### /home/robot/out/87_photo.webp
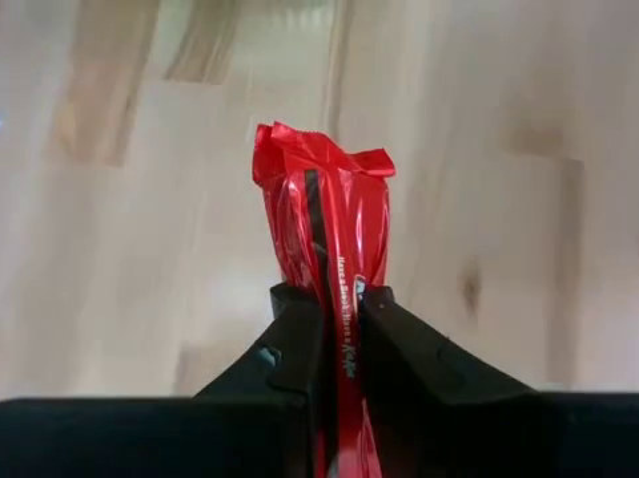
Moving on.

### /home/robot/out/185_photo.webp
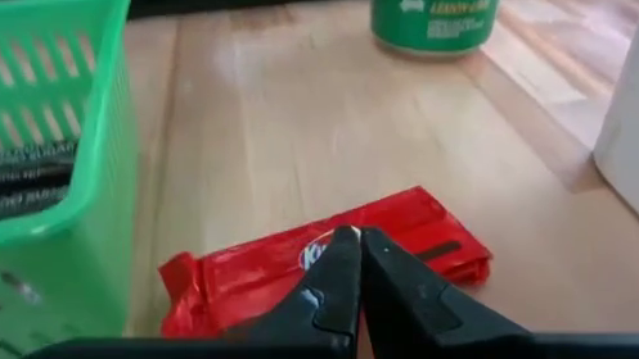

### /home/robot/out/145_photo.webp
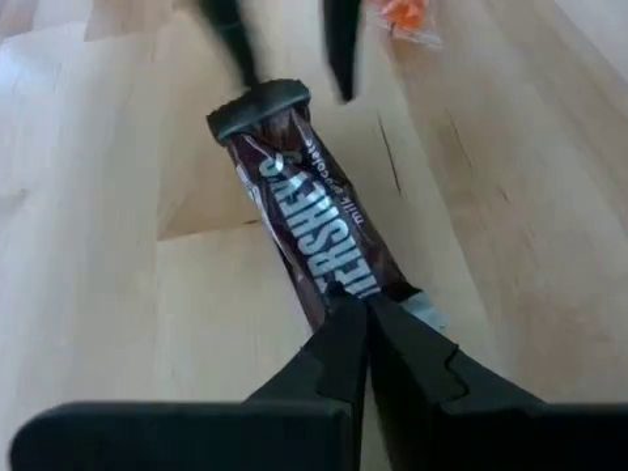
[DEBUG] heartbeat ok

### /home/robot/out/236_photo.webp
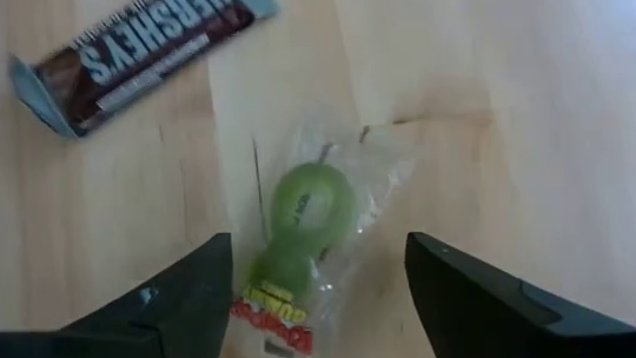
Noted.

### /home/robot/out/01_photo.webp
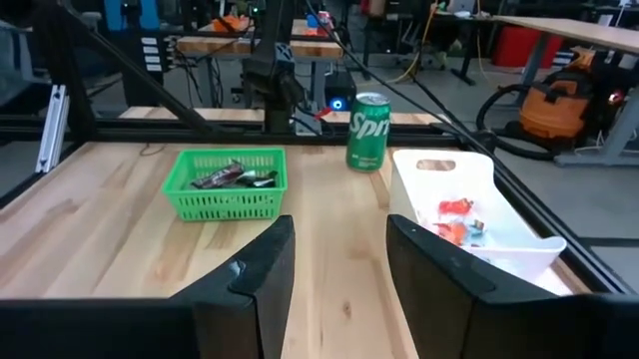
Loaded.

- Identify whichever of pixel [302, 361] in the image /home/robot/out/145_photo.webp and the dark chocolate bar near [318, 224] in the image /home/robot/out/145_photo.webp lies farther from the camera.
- The dark chocolate bar near [318, 224] in the image /home/robot/out/145_photo.webp, it's more distant.
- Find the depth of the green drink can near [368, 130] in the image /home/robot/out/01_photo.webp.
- The depth is 50.5 cm.
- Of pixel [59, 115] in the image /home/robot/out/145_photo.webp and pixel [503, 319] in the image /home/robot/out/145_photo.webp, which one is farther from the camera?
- The farther one is pixel [59, 115] in the image /home/robot/out/145_photo.webp.
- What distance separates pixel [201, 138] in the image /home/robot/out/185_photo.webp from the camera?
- That's 17.2 cm.
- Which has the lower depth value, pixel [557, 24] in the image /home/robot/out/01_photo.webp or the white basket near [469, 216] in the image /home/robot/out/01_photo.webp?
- The nearer one is the white basket near [469, 216] in the image /home/robot/out/01_photo.webp.
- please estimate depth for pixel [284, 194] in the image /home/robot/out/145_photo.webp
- Its depth is about 11.5 cm.
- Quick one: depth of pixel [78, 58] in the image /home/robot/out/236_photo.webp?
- Roughly 11.6 cm from the viewpoint.
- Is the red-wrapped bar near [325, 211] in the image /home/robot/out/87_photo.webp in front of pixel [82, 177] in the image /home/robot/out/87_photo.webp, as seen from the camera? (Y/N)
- Y
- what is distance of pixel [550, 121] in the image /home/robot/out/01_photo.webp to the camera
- 246.9 cm.
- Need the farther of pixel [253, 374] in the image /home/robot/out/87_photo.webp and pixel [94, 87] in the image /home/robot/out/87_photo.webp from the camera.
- I think pixel [94, 87] in the image /home/robot/out/87_photo.webp.
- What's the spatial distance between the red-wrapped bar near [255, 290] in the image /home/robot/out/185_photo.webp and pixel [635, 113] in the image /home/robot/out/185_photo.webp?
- Somewhere around 12.6 cm.
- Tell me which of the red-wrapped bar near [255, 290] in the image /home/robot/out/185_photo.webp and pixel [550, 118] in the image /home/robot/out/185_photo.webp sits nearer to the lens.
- Pretty sure it's the red-wrapped bar near [255, 290] in the image /home/robot/out/185_photo.webp.
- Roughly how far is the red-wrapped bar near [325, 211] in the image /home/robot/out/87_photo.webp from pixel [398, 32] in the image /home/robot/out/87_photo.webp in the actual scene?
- That's roughly 15.8 cm.
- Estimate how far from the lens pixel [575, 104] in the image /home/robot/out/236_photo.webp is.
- I'd say 12.9 cm.
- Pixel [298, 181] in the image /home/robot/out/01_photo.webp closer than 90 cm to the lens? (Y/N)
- Y
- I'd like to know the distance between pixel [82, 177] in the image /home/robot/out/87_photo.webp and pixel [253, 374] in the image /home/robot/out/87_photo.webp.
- Straight line: 18.5 cm.
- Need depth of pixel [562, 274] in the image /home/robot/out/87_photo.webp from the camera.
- Approximately 19.7 cm.
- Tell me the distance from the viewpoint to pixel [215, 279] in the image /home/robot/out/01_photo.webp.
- I'd say 6.3 cm.
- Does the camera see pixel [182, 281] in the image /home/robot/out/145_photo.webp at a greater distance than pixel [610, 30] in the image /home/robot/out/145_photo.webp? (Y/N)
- N
